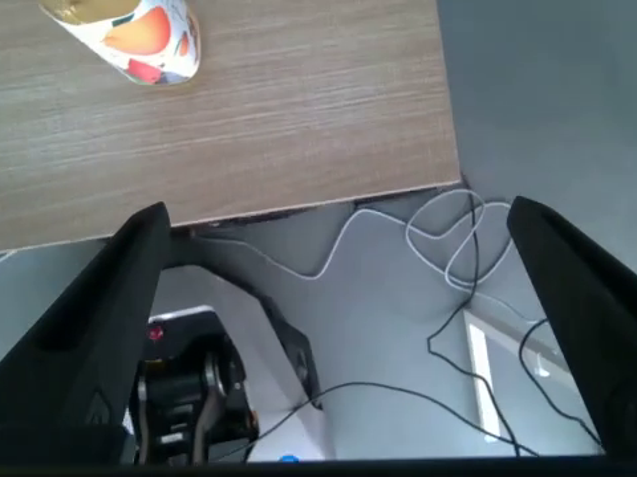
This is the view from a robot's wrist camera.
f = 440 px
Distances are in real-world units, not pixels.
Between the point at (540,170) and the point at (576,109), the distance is 176 millimeters.
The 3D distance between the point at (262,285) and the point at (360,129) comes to 807 millimeters.
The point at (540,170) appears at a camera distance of 1086 millimeters.
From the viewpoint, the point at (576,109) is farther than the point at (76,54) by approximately 753 millimeters.
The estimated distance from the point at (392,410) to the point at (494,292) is 396 millimeters.
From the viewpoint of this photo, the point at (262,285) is 1103 millimeters away.
